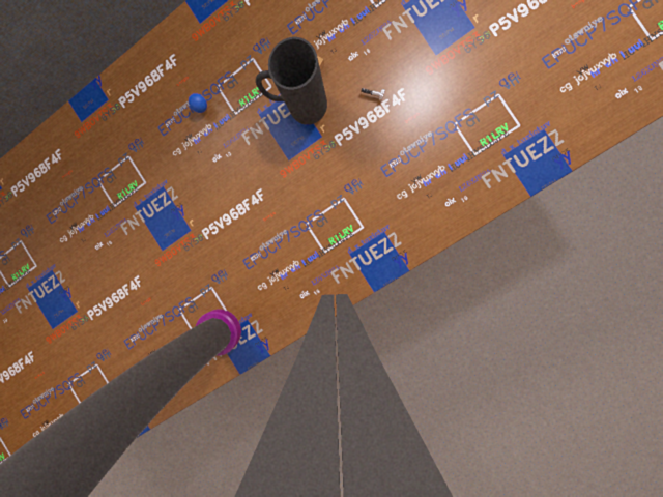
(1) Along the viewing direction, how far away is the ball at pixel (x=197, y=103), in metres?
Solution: About 0.466 m.
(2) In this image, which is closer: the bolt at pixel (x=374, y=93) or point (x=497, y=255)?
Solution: The bolt at pixel (x=374, y=93).
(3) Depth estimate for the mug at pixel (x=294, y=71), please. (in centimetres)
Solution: About 42.4 cm.
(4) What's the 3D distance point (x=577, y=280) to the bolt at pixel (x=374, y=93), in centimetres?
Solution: About 137.6 cm.
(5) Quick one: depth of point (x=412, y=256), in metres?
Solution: About 0.464 m.
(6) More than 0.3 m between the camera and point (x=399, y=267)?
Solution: Yep.
